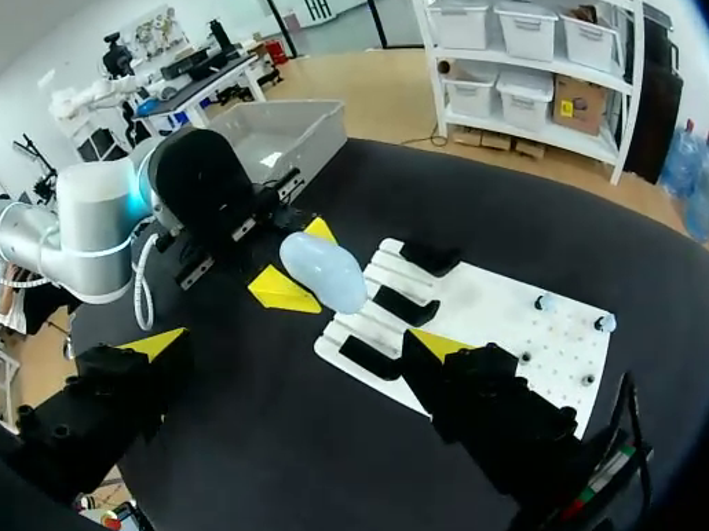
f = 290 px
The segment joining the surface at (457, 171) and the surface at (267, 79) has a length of 3.656 meters.
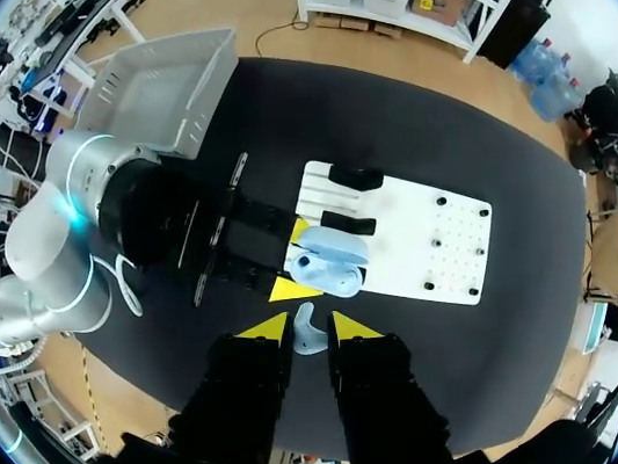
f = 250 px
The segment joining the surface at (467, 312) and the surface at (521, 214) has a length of 0.201 meters.
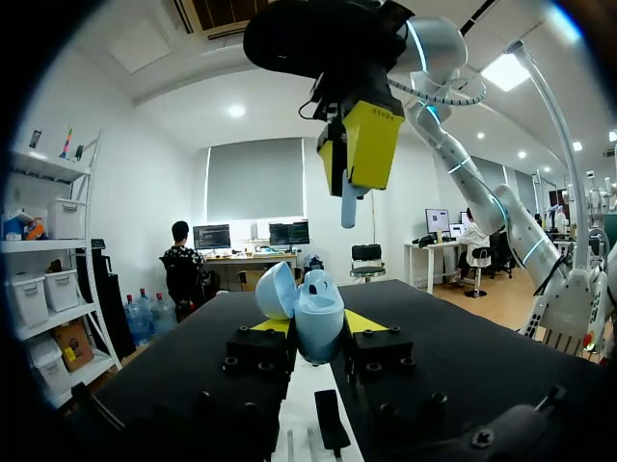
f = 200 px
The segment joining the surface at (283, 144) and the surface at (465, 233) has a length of 2.828 meters.
